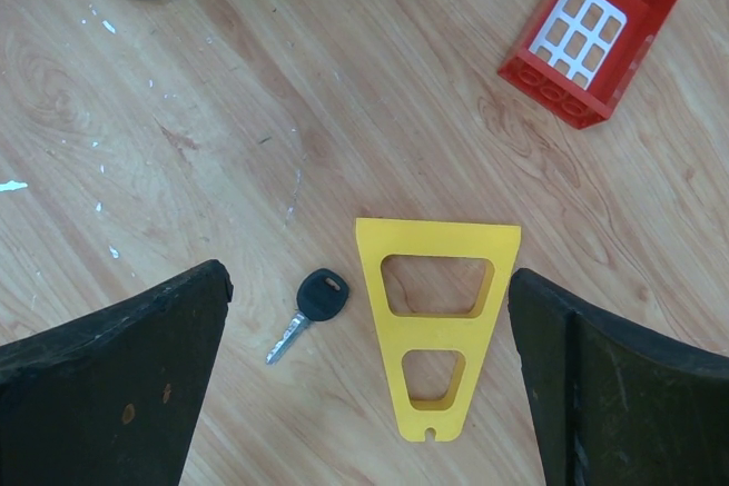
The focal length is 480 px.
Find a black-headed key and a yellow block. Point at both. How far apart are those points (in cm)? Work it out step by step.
Black-headed key: pixel (323, 290), depth ≈ 27.2 cm
Yellow block: pixel (457, 333), depth ≈ 27.1 cm
Difference across the image ≈ 8.0 cm
Depth difference = 27.2 − 27.1 = 0.1 cm
Straight-line distance = √(difference across the image² + depth difference²) = √(8.0² + 0.1²) = 8.0 cm
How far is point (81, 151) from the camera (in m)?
0.261
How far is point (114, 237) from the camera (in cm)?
26.2
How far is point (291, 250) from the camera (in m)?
0.274
